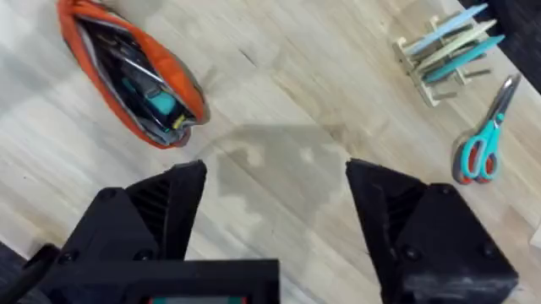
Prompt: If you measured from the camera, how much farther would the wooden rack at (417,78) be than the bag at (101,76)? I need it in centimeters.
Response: 13.7 cm

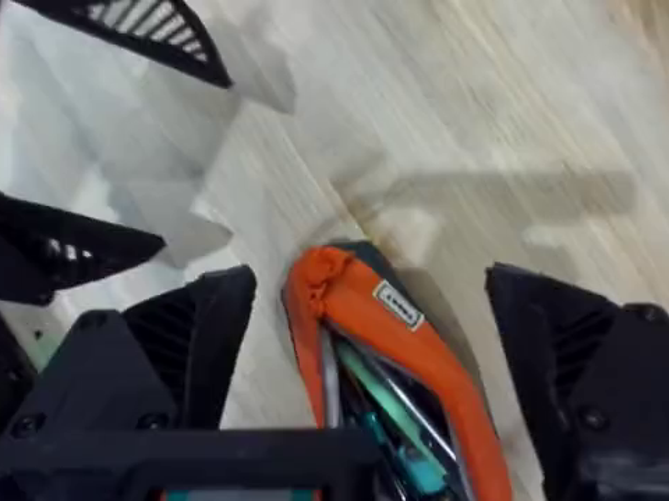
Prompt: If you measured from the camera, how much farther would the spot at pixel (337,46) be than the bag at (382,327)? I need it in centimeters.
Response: 7.6 cm

